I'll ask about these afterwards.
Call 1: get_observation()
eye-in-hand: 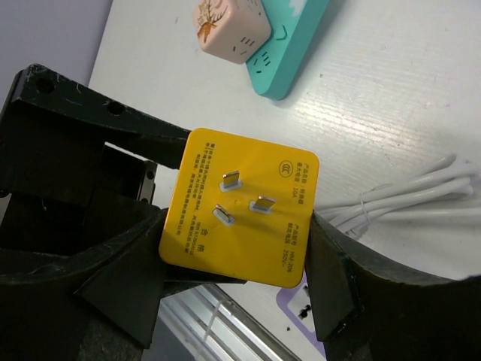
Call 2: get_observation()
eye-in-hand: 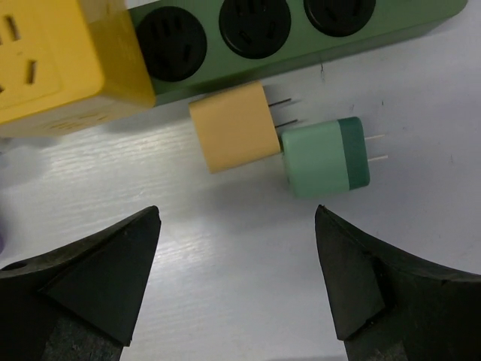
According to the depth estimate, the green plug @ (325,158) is 16.3cm from the camera.
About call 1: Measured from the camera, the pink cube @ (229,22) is 27.9cm away.
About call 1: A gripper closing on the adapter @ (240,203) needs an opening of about 5.8cm.
